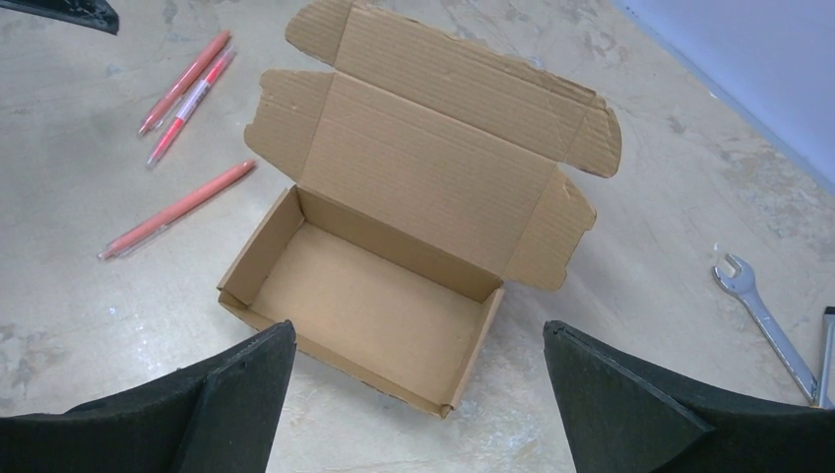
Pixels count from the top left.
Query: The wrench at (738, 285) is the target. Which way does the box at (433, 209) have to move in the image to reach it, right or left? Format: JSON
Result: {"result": "right"}
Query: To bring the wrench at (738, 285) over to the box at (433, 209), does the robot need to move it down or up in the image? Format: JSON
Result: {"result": "up"}
